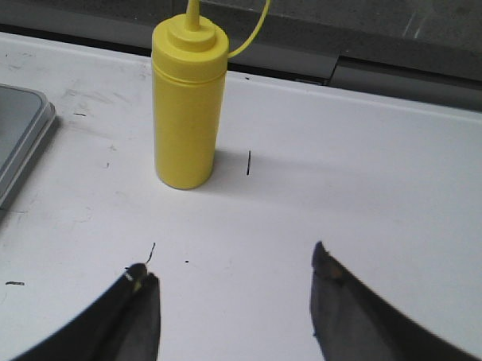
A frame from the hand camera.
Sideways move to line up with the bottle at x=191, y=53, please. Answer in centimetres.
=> The arm's lateral step to align the jaws with the bottle at x=191, y=53 is 3 cm to the left.
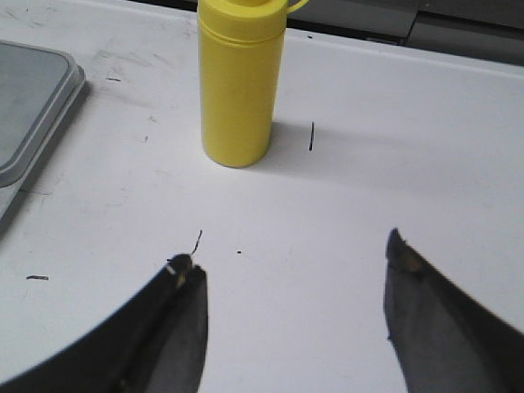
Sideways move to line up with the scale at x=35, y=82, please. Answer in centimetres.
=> The arm's lateral step to align the jaws with the scale at x=35, y=82 is 22 cm to the left.
